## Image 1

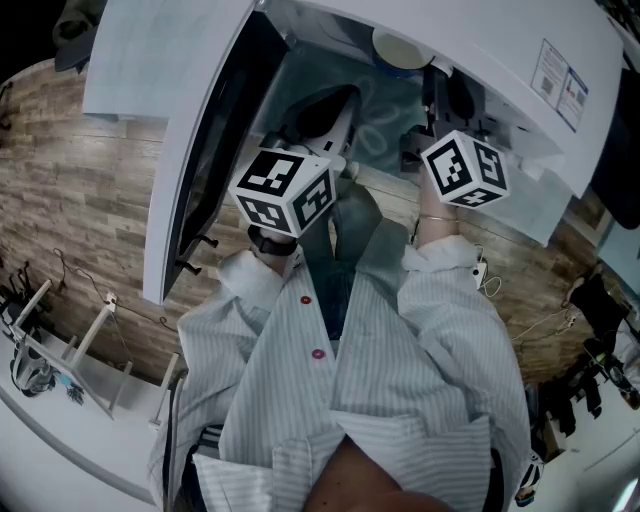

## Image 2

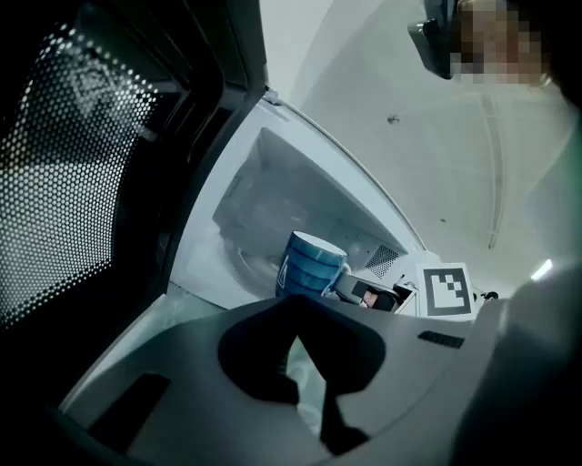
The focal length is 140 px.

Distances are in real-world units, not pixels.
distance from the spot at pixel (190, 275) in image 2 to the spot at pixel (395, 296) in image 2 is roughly 23.9 cm
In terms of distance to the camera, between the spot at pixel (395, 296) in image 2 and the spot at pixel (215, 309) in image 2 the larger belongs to the spot at pixel (215, 309) in image 2.
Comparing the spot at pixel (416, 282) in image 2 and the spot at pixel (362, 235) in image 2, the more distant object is the spot at pixel (362, 235) in image 2.
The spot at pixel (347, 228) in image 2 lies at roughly 36.6 cm from the camera.
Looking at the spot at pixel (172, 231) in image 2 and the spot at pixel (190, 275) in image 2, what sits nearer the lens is the spot at pixel (172, 231) in image 2.
